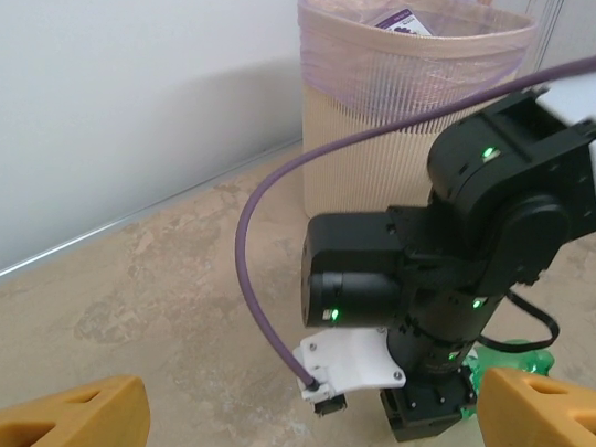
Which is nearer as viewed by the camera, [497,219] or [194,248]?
[497,219]

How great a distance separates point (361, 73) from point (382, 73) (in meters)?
0.024

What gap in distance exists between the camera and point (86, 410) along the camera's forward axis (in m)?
0.075

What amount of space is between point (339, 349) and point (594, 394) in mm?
252

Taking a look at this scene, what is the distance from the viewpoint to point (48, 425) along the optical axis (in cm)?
7.0

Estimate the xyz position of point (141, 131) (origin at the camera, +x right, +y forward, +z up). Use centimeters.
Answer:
(-25.8, 71.6, 15.1)

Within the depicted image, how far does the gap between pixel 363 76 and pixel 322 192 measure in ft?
0.635

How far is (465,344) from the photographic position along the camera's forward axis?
28.2 cm

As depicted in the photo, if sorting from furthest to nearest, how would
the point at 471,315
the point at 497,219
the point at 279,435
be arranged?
the point at 279,435 → the point at 471,315 → the point at 497,219

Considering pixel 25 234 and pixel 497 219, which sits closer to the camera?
pixel 497 219

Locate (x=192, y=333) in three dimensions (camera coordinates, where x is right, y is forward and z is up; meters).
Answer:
(-0.119, 0.485, -0.125)

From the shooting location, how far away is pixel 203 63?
748 mm

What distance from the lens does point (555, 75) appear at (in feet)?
0.759

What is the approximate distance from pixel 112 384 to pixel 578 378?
1.702ft

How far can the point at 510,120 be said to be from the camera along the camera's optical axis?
225 mm

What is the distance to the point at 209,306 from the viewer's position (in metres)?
0.520

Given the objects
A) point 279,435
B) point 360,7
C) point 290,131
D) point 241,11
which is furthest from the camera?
point 290,131

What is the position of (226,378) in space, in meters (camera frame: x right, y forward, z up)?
(-0.073, 0.439, -0.159)

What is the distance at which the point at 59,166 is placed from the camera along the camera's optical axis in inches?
25.20

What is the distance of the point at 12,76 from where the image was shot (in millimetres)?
550

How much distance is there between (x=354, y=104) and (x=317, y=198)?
182 mm

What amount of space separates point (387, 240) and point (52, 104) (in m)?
0.555
